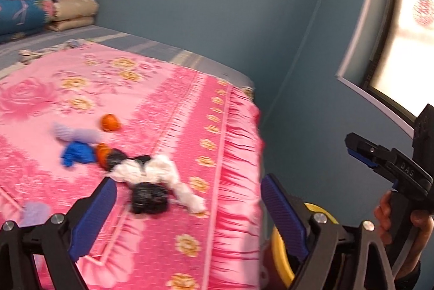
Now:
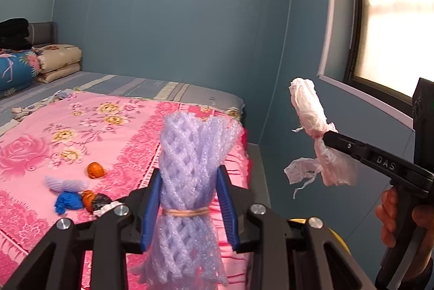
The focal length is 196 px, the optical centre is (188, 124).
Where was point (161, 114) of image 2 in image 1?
[178, 78]
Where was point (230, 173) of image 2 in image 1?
[246, 149]
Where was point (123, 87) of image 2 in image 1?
[136, 46]
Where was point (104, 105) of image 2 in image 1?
[118, 59]
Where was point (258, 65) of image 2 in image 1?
[275, 52]
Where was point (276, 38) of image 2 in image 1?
[298, 31]
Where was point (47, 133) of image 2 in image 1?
[56, 79]
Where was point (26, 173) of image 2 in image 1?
[30, 118]
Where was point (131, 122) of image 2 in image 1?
[147, 80]
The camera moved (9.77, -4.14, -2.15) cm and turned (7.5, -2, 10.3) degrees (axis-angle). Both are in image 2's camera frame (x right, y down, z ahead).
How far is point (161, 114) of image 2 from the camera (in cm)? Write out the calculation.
Match in image 1: (178, 78)
Lens distortion: small
Without the rotation = (178, 78) rotated by (-7.5, 2, -10.3) degrees = (179, 106)
Parallax in x = 179 - 161 = 18 px
Pixels from centre = 179 - 188 = -9 px
Depth = (focal length × move right - pixels from centre × move ahead) / parallax = (196 × 9.77 - (-9) × (-2.15)) / 18 = (1914.92 - 19.35) / 18 = 1895.57 / 18 = 105.3 cm
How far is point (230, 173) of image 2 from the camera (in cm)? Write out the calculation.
Match in image 1: (246, 149)
Lens distortion: small
Without the rotation = (246, 149) rotated by (-7.5, 2, -10.3) degrees = (261, 164)
Parallax in x = 261 - 230 = 31 px
Pixels from centre = 261 - 188 = 73 px
Depth = (focal length × move right - pixels from centre × move ahead) / parallax = (196 × 9.77 - 73 × (-2.15)) / 31 = (1914.92 - (-156.95)) / 31 = 2071.87 / 31 = 66.8 cm
